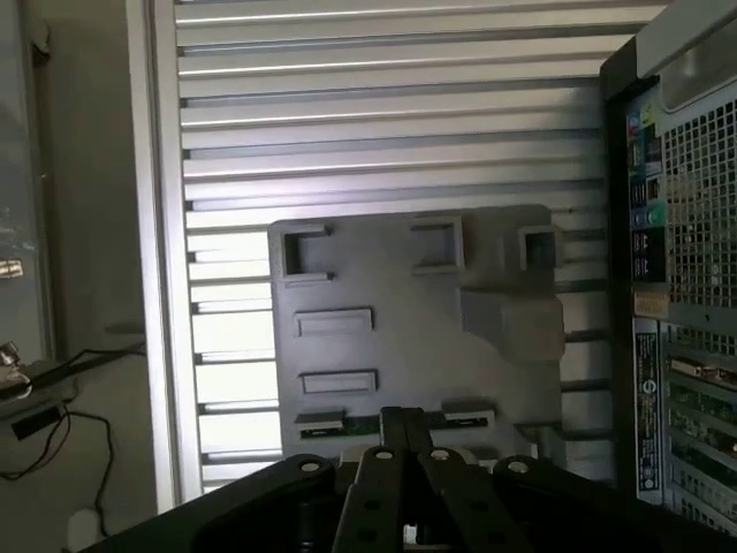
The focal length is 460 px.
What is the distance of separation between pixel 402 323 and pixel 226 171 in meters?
0.181

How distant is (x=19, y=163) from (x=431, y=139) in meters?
1.151

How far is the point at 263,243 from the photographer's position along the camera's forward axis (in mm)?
353

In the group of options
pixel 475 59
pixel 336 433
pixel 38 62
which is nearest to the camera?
pixel 336 433

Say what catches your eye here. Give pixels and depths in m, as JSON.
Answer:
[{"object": "computer case", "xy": [691, 207], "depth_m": 0.273}, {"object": "slatted metal table", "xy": [392, 115], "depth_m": 0.351}, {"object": "flat grey tray", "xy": [392, 346], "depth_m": 0.345}, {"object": "low holder block", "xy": [323, 418], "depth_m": 0.333}]

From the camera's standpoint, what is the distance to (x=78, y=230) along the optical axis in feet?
3.798

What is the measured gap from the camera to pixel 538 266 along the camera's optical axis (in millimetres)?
334

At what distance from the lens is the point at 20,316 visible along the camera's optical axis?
106.3 cm

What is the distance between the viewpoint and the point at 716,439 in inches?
11.04

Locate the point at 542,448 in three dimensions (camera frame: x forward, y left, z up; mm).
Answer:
(338, -131, -125)

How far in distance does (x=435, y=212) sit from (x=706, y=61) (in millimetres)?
183

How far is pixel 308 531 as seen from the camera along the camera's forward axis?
9.7cm

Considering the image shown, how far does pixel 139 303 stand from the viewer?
45.61 inches

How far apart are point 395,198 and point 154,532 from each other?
0.301 metres

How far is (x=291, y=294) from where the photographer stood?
346mm

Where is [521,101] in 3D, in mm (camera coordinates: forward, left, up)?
(350, -119, 140)

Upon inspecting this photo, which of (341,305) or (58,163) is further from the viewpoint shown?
(58,163)

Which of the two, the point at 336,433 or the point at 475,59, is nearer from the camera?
the point at 336,433
